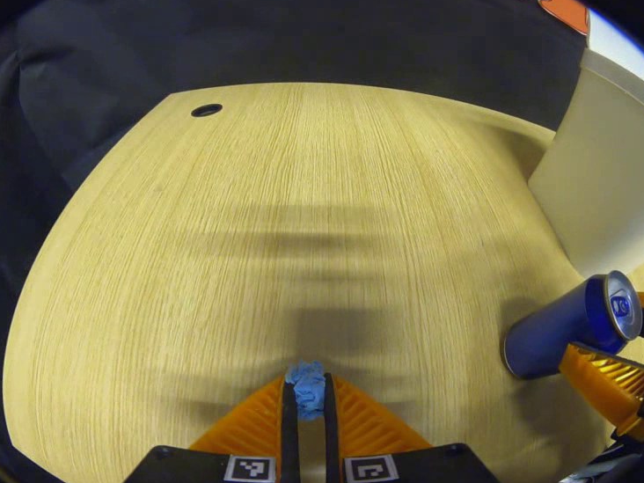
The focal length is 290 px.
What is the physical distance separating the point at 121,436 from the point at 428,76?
615 mm

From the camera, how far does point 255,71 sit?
0.361m

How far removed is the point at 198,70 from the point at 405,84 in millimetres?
338

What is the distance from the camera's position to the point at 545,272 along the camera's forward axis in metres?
0.215

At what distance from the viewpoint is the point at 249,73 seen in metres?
0.362

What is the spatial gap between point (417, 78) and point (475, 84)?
9.9 centimetres

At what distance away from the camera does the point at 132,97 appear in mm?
346

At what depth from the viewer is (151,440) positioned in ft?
0.383

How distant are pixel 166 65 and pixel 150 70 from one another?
0.097 ft

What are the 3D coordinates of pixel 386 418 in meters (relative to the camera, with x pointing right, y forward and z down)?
(0.031, 0.101, 0.089)

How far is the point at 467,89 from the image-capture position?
359mm

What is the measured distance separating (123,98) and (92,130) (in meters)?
0.112

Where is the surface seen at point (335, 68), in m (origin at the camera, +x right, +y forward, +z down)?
(0.027, 0.371, -0.315)

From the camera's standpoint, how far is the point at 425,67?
0.344 m

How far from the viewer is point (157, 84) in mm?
338

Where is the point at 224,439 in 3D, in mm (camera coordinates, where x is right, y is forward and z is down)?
(-37, 79, 87)

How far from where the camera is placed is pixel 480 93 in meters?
0.359
